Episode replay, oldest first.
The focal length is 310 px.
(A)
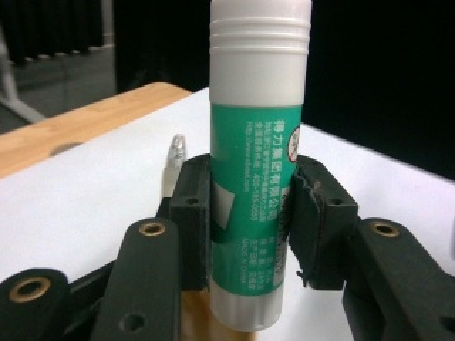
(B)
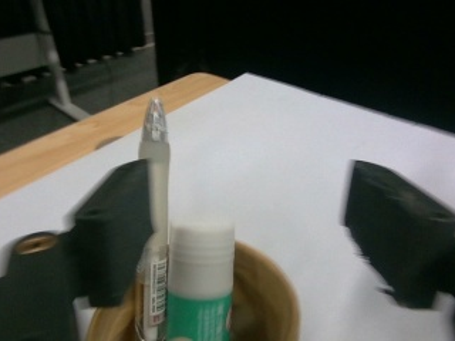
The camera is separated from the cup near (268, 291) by 127 mm.
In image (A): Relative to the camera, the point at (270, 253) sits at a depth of 92 mm.
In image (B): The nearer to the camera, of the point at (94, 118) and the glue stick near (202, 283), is the glue stick near (202, 283).
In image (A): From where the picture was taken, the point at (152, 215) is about 262 mm away.
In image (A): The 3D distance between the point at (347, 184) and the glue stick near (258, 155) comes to 296 mm.
